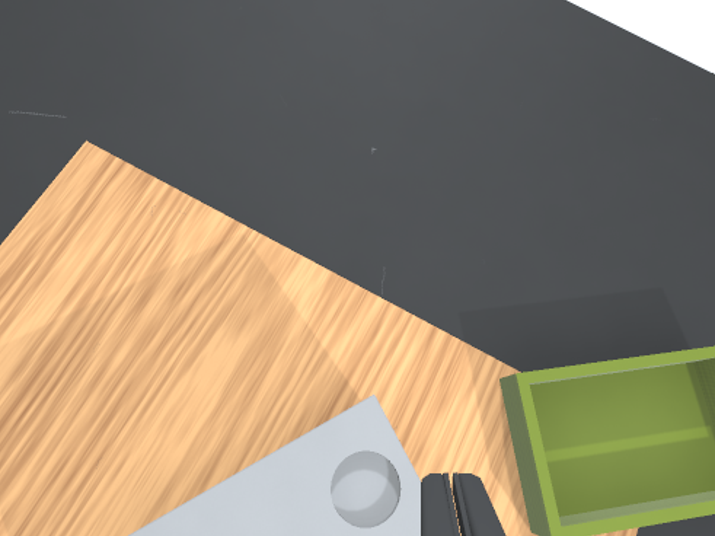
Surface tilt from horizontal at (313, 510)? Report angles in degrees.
0

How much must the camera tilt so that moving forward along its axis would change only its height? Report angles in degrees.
16

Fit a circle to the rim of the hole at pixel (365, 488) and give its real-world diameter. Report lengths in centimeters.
3

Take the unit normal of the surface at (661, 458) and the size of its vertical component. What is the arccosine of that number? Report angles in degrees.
0

